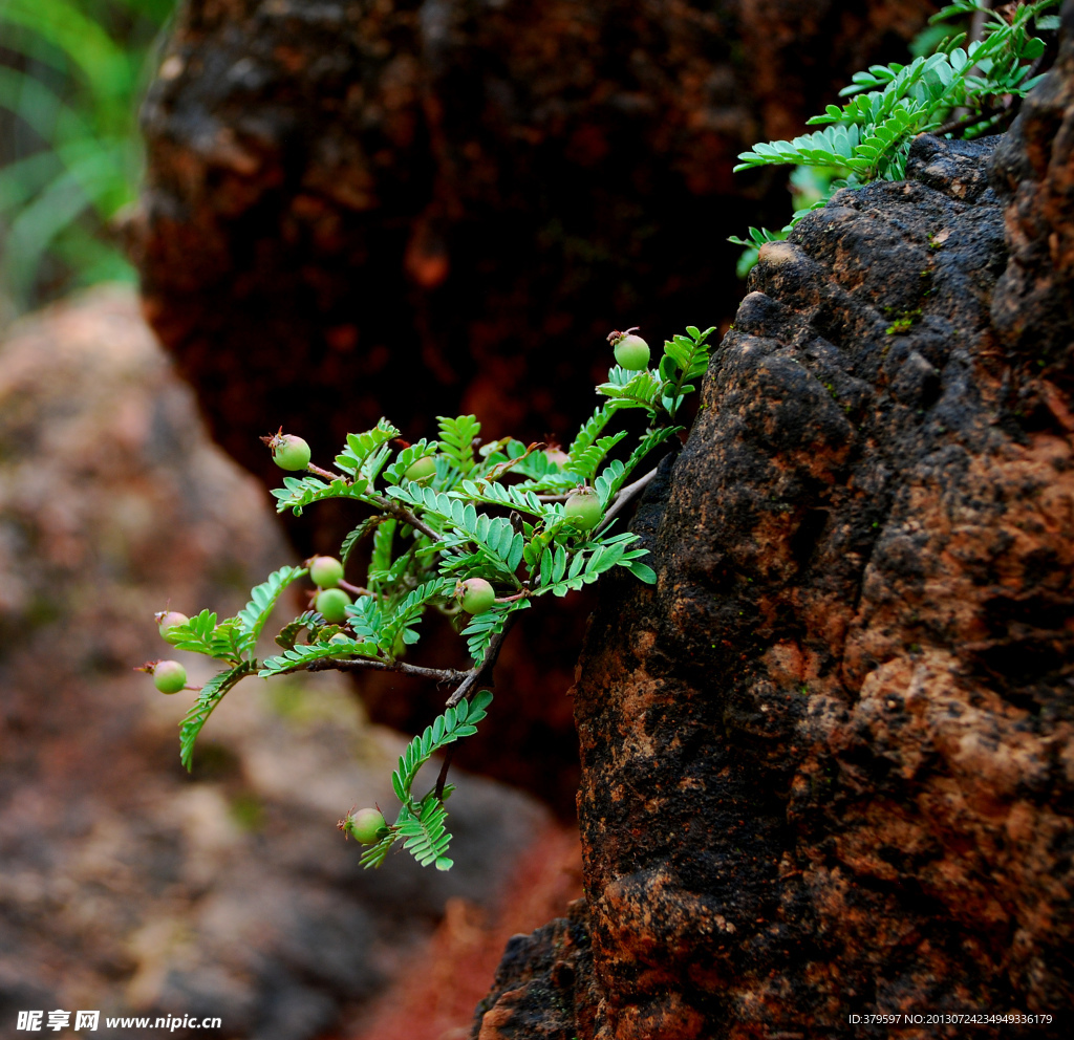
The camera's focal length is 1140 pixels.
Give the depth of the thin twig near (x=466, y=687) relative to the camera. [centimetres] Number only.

21.5

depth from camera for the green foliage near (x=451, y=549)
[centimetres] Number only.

22.7

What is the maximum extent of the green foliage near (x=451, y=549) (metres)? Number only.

0.127

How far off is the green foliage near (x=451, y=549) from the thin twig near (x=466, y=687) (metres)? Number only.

0.029

